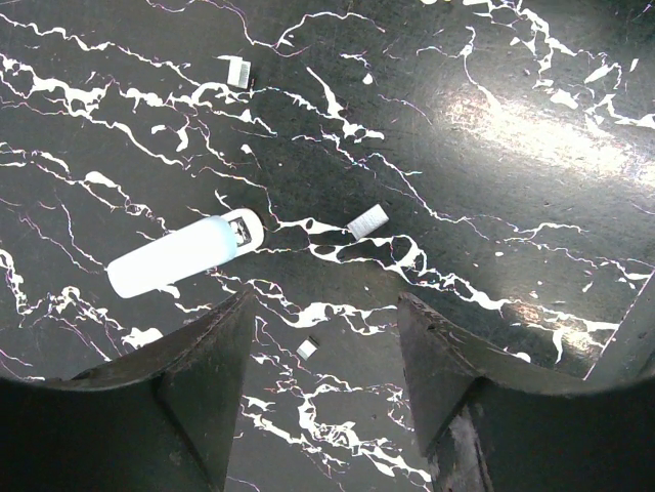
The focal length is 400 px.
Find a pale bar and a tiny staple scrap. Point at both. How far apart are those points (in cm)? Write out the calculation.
Pale bar: at (179, 256), depth ≈ 23.5 cm
Tiny staple scrap: at (307, 349), depth ≈ 28.5 cm
Difference in the image plane ≈ 9.9 cm
Depth difference = 28.5 - 23.5 = 5.0 cm
Straight-line distance = √(difference in the image plane² + depth difference²) = √(9.9² + 5.0²) = 11.1 cm
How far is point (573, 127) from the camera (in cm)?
22.2
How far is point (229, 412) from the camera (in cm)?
11.9
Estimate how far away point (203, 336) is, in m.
0.098
